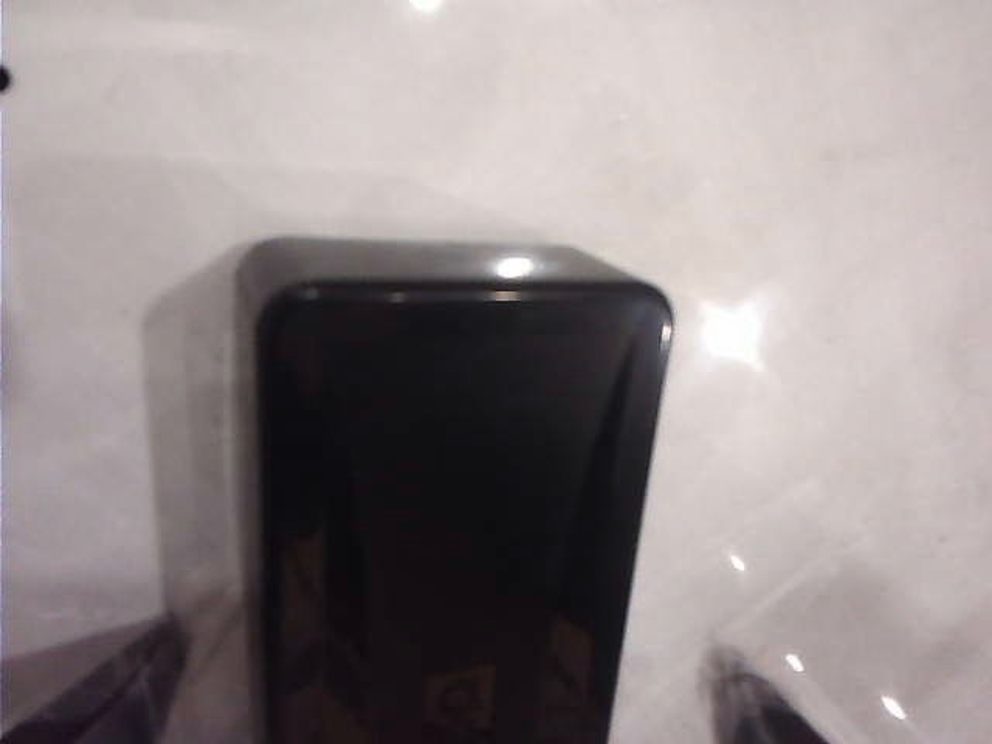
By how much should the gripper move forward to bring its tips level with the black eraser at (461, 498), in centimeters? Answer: 0.5 centimeters
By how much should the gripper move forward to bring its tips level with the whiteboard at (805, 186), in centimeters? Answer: 5.6 centimeters
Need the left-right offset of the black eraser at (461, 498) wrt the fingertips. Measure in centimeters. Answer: 0.3 centimeters to the right
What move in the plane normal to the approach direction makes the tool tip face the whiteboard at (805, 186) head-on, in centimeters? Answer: 5.9 centimeters to the right, 4.9 centimeters up
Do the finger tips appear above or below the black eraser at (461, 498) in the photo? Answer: below
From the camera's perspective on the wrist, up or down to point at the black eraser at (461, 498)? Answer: up
